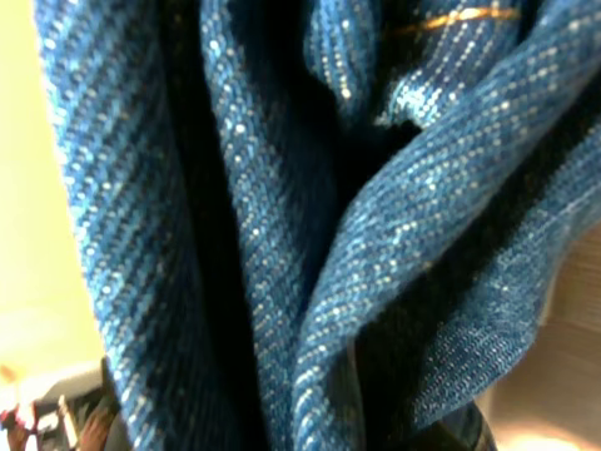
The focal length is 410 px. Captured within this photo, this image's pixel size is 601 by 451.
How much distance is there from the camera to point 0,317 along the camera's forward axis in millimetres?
914

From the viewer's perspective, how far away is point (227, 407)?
0.070 metres

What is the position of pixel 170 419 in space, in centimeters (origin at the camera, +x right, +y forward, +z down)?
(-2.0, 6.2, 2.9)

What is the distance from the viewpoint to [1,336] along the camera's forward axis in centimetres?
93.2

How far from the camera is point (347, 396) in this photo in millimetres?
68

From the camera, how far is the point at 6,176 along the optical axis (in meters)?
0.799

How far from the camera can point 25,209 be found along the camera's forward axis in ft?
2.772

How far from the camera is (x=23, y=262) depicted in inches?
35.04

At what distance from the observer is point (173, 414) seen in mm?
62

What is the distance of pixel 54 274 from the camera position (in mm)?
934
